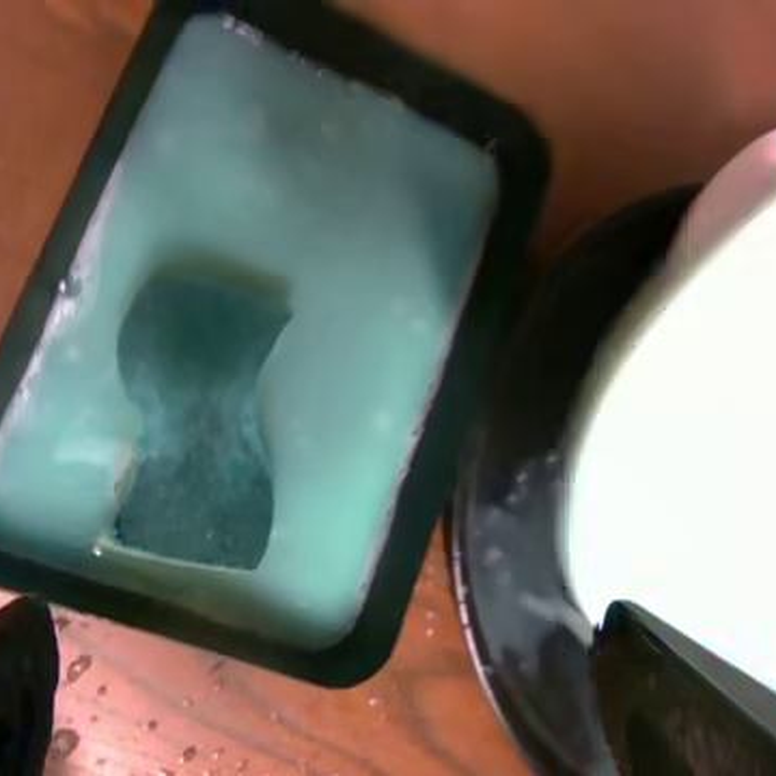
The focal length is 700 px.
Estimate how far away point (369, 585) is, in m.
0.32
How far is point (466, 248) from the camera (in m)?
0.35
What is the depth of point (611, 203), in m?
0.38
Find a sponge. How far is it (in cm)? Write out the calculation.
Location: (197, 421)
Edge pixels: (182, 559), (208, 280)
Span in the image = √((208 − 182)² + (559 − 280)²) = 280 px
Physical span ≈ 12.0 cm
Distance = focal length × physical span ÷ span in the image = 700 × 12.0 ÷ 280 = 30.0 cm
